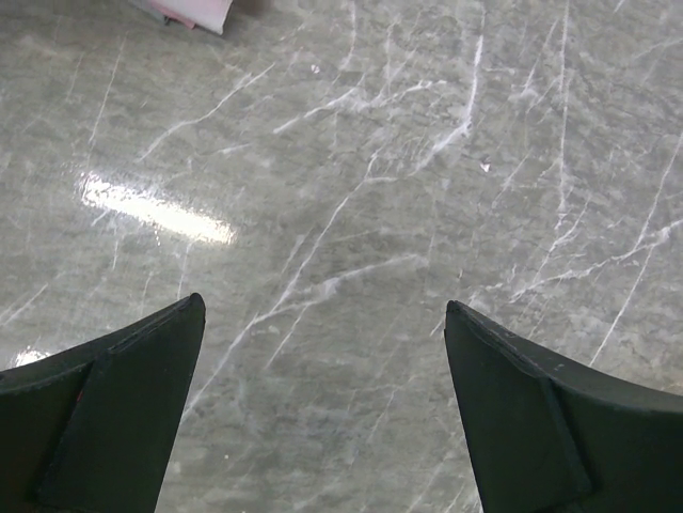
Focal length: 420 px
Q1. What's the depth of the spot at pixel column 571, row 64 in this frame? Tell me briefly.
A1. About 0.427 meters from the camera.

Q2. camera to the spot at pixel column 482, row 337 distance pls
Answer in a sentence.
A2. Its depth is about 0.111 meters.

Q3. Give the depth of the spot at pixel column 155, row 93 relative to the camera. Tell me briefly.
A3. Somewhere near 0.309 meters.

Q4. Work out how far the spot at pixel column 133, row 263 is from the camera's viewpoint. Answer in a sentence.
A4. The camera is 0.298 meters from the spot at pixel column 133, row 263.

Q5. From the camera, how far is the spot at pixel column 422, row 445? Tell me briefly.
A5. Looks like 0.353 meters.

